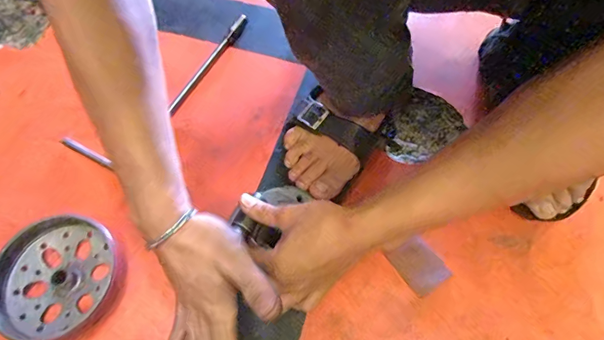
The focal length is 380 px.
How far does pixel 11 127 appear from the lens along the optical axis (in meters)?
0.532

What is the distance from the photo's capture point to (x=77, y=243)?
43.6 centimetres

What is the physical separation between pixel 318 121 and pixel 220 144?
0.144 meters

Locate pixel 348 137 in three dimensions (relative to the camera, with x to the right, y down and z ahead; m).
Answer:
(0.054, -0.038, 0.445)

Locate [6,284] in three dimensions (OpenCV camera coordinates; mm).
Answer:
(-330, 127, 405)

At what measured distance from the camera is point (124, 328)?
15.77 inches

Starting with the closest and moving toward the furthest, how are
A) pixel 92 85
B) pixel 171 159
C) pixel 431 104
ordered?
pixel 92 85 → pixel 171 159 → pixel 431 104

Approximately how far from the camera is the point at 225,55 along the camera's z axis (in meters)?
0.575

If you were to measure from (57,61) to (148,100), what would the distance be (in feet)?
1.406

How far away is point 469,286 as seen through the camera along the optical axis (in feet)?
1.411

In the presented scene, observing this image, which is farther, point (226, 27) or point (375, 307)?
point (226, 27)

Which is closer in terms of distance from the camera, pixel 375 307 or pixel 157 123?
pixel 157 123

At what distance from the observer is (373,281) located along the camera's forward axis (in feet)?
1.397

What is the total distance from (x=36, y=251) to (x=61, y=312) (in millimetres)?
80

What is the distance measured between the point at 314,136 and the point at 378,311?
210mm

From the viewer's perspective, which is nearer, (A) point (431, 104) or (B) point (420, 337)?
(B) point (420, 337)

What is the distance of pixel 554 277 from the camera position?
430 mm

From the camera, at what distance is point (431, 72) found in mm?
602

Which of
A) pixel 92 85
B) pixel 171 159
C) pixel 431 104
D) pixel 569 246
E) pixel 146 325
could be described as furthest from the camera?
pixel 431 104

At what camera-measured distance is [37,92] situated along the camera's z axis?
56.9cm

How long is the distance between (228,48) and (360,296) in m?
0.403

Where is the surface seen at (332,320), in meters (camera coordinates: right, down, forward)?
(0.032, 0.160, 0.407)

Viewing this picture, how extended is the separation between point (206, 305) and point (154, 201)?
0.094 metres
